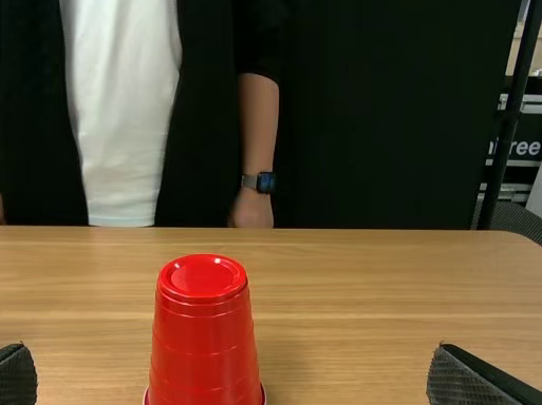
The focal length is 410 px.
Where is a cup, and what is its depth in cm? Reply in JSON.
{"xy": [205, 400], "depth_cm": 28.2}
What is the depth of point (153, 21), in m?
0.587
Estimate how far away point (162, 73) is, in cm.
61.1
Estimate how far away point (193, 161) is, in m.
0.662
